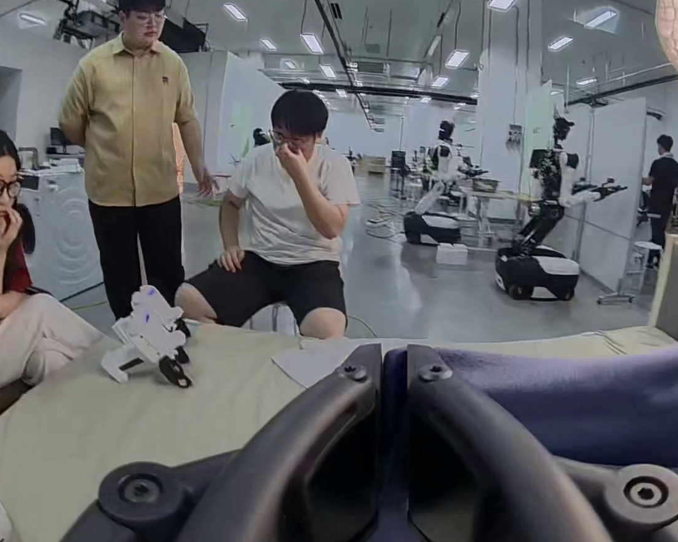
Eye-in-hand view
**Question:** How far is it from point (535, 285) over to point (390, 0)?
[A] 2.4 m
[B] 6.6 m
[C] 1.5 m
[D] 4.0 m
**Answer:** [B] 6.6 m

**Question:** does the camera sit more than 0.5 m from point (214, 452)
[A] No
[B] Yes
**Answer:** [B] Yes

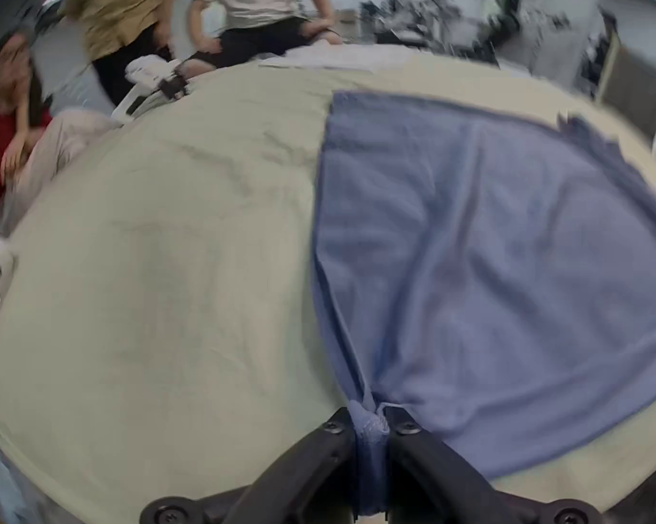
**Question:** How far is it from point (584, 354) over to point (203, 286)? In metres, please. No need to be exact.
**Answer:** 0.3 m

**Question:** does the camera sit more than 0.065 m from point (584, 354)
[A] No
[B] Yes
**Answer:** [B] Yes

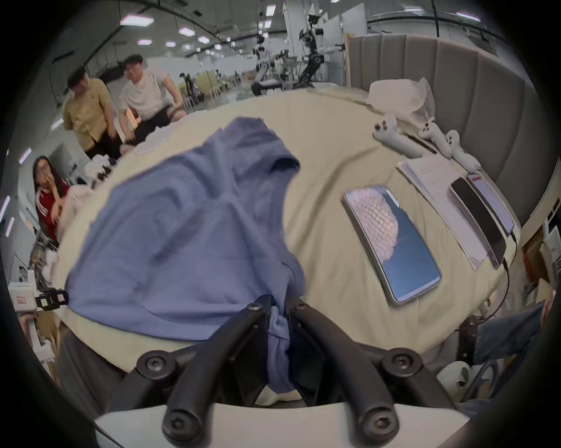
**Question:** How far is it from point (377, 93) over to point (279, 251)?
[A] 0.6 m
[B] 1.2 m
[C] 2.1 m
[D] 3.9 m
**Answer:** [A] 0.6 m

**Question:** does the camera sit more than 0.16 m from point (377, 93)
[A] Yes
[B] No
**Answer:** [A] Yes

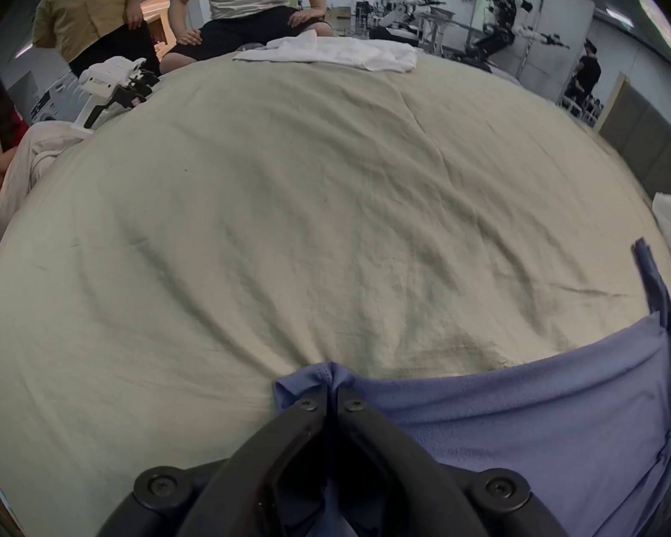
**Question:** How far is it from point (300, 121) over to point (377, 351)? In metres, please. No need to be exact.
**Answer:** 0.2 m

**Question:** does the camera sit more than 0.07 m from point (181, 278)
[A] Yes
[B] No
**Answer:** [A] Yes

